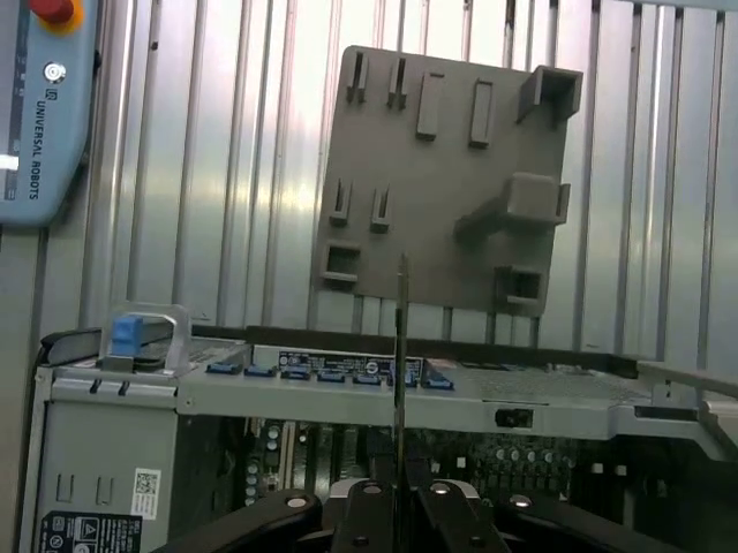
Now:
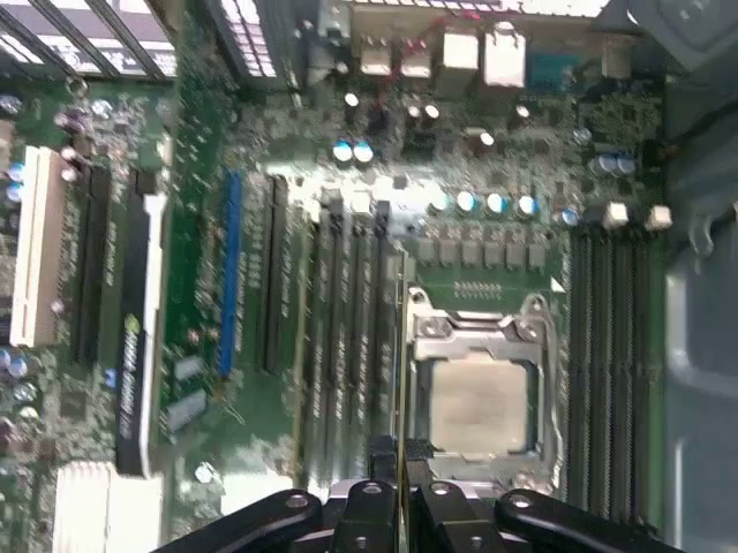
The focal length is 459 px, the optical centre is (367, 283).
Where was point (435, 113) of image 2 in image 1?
hidden
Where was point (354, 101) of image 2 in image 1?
hidden
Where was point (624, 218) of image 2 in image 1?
[601, 470]
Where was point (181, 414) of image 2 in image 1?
out of view
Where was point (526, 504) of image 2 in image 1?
on the gripper
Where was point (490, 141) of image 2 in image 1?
hidden
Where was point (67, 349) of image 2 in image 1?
hidden
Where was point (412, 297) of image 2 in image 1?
hidden
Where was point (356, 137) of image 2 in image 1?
hidden
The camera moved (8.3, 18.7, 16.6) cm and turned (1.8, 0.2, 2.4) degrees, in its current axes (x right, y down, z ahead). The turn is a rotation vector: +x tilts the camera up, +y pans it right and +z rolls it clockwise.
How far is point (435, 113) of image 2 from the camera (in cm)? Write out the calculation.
Same point in image 1: hidden, so can't triangulate
Depth ≈ 20.7 cm
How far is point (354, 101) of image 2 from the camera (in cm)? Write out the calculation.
Same point in image 1: hidden, so can't triangulate
Depth ≈ 20.7 cm
